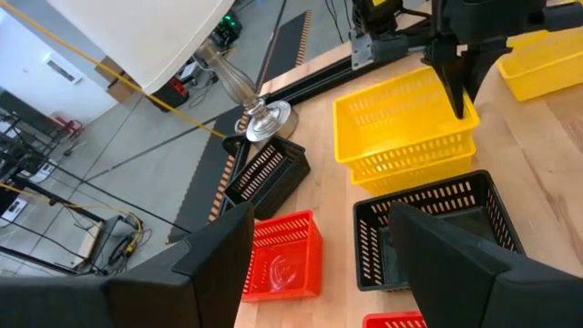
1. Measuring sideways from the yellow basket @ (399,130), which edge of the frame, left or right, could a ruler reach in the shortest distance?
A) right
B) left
A)
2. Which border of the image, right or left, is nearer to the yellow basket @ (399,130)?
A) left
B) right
B)
